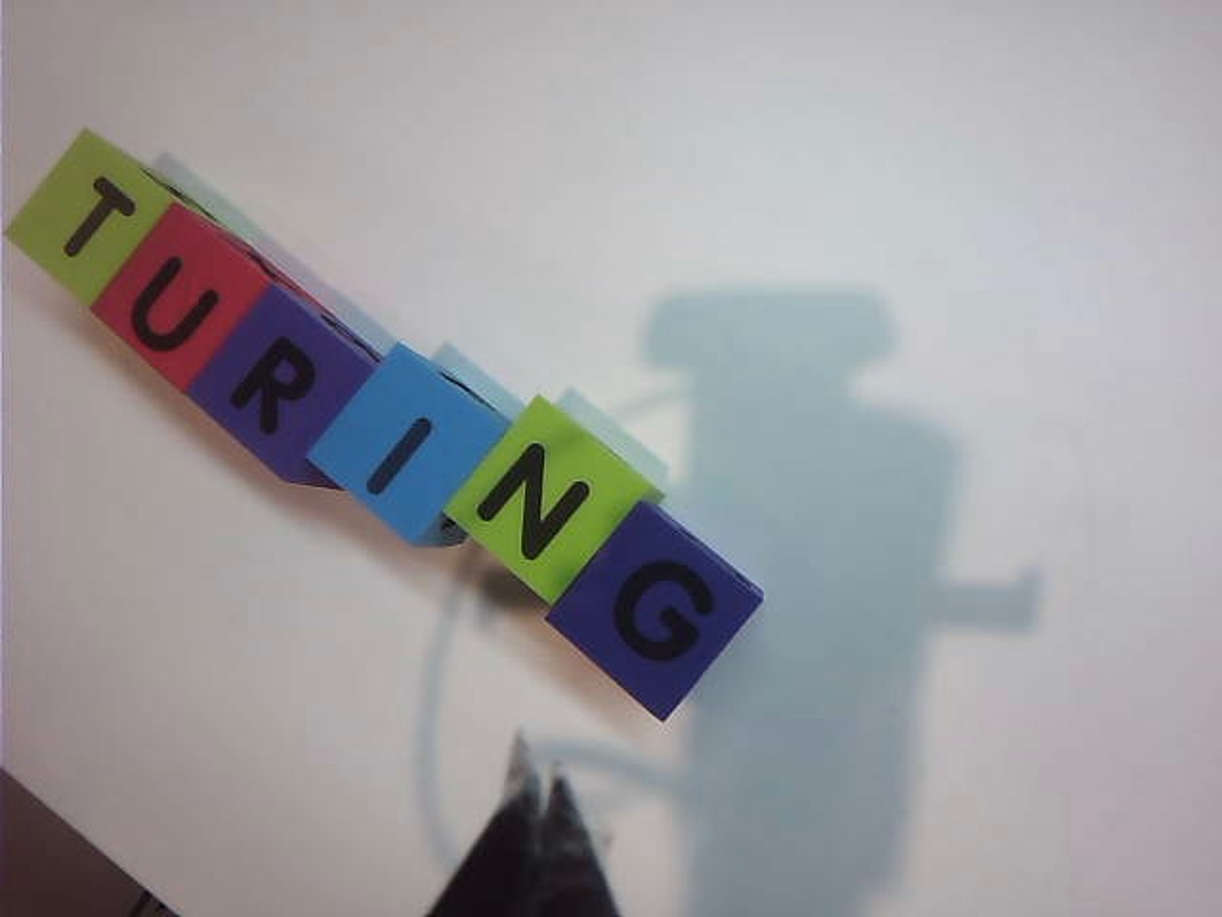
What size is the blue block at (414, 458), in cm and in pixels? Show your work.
Actual size ~ 5.1 cm
Edge pixels: (373, 510), (468, 391)
Size in the image = sqrt((468 - 373)**2 + (510 - 391)**2) = 152 px
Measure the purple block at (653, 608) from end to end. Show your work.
Actual size ~ 5.1 cm
Edge pixels: (604, 669), (706, 545)
Size in the image = sqrt((706 - 604)**2 + (669 - 545)**2) = 161 px
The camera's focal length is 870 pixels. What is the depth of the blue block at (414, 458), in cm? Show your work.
Depth = focal length * actual size / size in the image = 870 * 5.1 / 152 = 29.2 cm
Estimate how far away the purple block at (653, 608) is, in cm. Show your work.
Depth = focal length * actual size / size in the image = 870 * 5.1 / 161 = 27.6 cm
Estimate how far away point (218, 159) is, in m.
0.371
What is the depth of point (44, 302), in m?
0.377
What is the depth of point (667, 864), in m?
0.314
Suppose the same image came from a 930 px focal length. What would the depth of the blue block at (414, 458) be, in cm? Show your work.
Depth = focal length * actual size / size in the image = 930 * 5.1 / 152 = 31.2 cm
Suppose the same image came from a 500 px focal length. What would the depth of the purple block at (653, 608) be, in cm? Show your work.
Depth = focal length * actual size / size in the image = 500 * 5.1 / 161 = 15.8 cm
